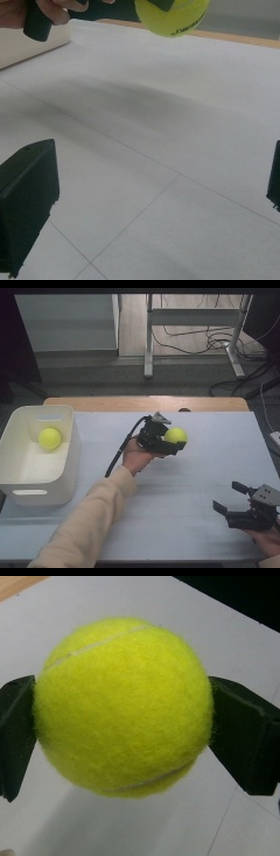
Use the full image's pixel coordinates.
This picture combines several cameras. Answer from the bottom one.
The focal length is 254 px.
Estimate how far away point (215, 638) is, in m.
0.311
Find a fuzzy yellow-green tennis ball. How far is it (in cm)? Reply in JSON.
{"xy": [124, 705], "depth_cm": 8.2}
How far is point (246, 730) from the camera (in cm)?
8.3
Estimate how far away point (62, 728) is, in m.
0.090
